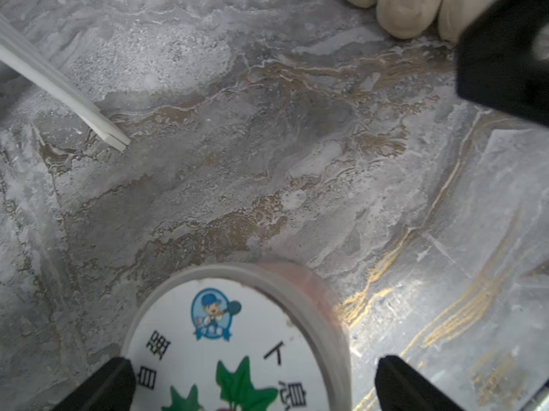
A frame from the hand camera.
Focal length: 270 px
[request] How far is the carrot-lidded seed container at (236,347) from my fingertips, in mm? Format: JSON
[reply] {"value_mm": 21}
